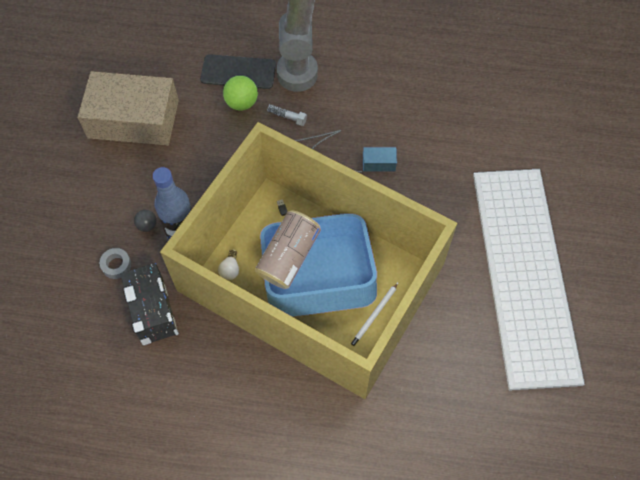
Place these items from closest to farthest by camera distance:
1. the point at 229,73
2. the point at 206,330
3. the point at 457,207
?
the point at 206,330, the point at 457,207, the point at 229,73

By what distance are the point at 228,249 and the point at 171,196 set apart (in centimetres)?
19.6

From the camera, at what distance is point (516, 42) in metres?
1.750

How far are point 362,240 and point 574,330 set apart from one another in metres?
0.416

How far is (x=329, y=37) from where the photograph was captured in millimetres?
1759

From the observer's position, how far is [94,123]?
1595 mm

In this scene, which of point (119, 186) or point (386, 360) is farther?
point (119, 186)

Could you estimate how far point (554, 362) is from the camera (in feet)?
4.671

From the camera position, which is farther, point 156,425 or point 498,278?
point 498,278

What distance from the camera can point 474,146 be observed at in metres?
1.636

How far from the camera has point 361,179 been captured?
1408 millimetres

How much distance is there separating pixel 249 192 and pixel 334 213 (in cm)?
16.8

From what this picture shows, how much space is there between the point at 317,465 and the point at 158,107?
2.447ft

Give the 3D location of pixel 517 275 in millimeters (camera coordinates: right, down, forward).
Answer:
(364, 65, 1495)

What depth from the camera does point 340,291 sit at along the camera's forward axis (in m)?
1.381

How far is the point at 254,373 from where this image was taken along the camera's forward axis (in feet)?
4.700

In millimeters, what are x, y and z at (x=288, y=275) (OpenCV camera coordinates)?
(-53, 59, 1355)
